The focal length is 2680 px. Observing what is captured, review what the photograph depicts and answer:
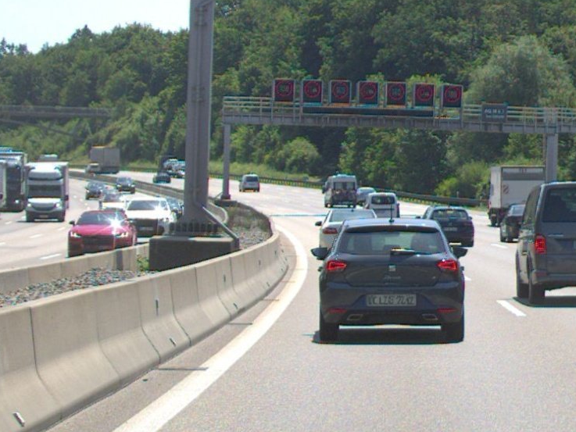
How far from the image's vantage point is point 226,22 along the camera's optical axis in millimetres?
47705

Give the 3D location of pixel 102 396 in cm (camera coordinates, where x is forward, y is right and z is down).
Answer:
(2014, -138, 134)

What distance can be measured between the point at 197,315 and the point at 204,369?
417cm

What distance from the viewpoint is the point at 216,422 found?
1899cm

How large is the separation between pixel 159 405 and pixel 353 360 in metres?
6.11

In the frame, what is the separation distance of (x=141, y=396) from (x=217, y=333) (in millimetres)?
8495

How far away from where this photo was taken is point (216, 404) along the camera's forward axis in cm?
2085

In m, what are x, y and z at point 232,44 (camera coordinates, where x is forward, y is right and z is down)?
(47.75, -0.99, -3.02)

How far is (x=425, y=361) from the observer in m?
26.5

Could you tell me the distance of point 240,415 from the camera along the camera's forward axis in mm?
19721

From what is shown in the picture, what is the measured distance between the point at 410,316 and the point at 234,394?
296 inches

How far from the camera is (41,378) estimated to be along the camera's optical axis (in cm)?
1820

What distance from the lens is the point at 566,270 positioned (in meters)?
40.6

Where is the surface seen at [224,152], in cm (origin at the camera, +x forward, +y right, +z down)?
(4770, -112, -112)

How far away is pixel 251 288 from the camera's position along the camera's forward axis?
3836 centimetres

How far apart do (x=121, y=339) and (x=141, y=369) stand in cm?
49

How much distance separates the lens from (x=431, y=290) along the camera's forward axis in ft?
95.8

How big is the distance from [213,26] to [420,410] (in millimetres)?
28059
